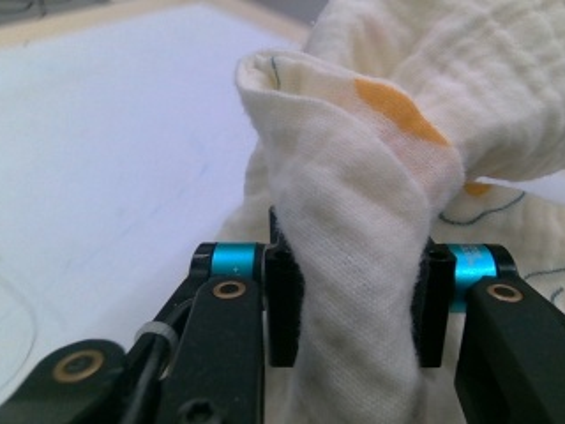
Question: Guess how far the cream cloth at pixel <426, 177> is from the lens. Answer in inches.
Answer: 3.1 inches.

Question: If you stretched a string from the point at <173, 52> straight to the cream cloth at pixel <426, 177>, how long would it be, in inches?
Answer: 12.8 inches.

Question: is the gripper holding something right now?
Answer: yes, it has some fabric pinched between its jaws.

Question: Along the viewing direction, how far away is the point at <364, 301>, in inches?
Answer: 2.7 inches.

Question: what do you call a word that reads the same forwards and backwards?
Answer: a palindrome

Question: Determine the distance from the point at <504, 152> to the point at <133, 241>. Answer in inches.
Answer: 6.9 inches.

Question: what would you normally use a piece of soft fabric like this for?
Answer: wiping or drying things

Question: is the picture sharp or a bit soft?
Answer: it's a bit soft and grainy, especially in the background.

